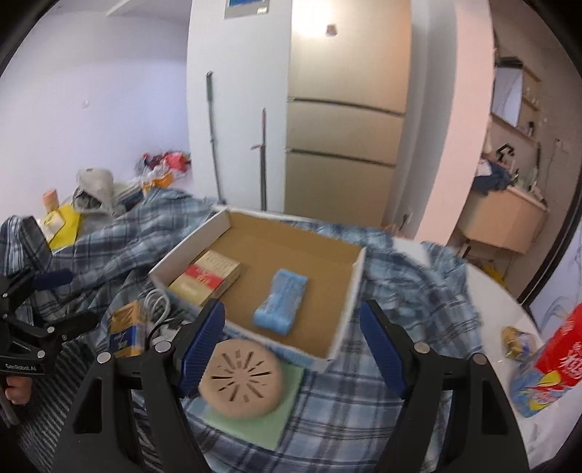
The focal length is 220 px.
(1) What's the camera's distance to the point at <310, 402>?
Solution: 178mm
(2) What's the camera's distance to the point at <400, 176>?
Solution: 1392mm
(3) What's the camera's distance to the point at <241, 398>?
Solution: 155mm
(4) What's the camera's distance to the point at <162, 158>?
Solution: 2432mm
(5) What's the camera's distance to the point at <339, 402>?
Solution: 177mm
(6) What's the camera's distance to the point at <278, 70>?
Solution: 1139mm
